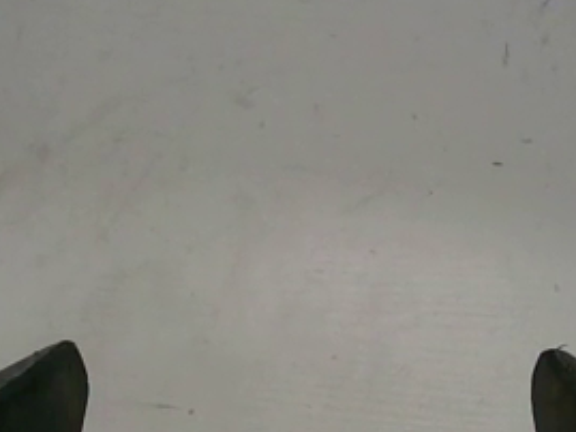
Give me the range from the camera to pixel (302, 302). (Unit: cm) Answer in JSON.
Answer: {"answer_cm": 41.7}
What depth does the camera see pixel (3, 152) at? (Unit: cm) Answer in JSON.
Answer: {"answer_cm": 46.7}
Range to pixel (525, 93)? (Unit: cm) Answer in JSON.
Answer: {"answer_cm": 45.8}
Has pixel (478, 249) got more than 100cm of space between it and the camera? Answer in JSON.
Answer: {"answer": false}
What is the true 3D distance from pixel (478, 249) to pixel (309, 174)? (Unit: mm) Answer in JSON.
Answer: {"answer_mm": 97}
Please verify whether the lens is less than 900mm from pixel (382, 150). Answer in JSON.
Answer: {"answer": true}
